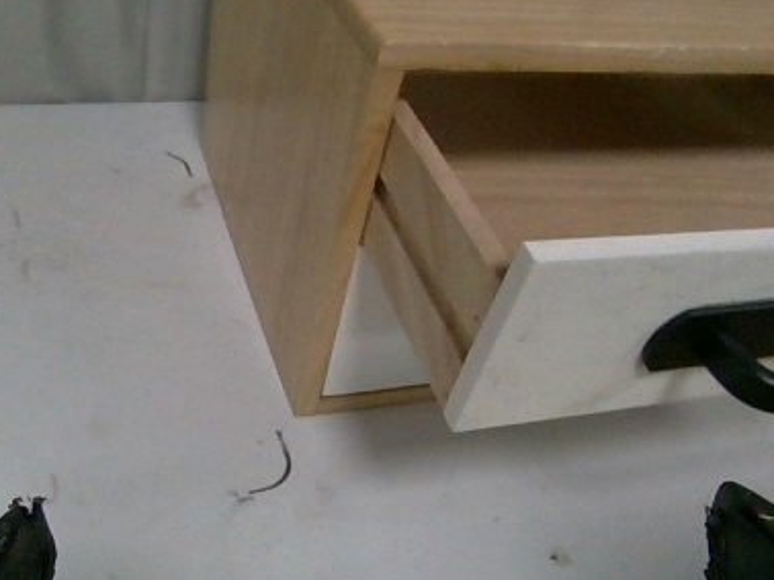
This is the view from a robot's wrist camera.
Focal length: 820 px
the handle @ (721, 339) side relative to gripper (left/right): Right.
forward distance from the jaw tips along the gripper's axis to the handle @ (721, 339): 15 centimeters.
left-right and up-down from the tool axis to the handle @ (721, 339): Right: 13 centimeters, down: 7 centimeters.
